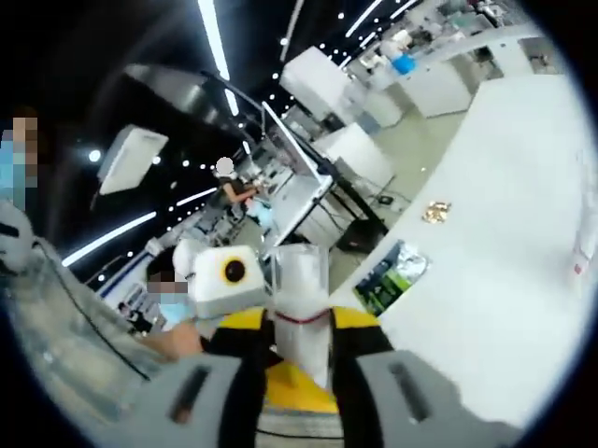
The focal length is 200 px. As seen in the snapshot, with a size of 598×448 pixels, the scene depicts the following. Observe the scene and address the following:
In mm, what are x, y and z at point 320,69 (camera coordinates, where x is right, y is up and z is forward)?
(481, 3293, 3257)

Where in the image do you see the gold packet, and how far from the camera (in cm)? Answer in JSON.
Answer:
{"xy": [435, 212], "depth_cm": 35.9}

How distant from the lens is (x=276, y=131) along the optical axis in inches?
18.97

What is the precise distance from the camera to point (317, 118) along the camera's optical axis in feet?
14.067

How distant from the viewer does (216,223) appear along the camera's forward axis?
5.749 m

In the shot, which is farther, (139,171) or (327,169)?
(139,171)

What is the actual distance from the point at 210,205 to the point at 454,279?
6.178 metres

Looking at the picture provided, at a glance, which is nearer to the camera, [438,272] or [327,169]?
[438,272]

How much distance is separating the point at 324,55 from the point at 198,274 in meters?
4.872

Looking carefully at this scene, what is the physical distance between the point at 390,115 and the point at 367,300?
3386mm

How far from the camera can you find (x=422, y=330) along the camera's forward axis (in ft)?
0.731

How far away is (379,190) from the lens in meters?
1.933

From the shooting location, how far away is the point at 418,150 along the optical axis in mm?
1878

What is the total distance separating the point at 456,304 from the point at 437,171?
38.1 centimetres

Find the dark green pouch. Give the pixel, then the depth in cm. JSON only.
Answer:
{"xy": [391, 278], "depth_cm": 34.7}

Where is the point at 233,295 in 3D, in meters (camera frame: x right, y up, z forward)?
(-0.060, -0.067, 0.164)

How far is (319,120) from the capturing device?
4.312 meters

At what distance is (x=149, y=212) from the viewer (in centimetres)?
356.6

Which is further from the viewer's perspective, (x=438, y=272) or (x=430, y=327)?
(x=438, y=272)

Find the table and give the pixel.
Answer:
(505, 243)
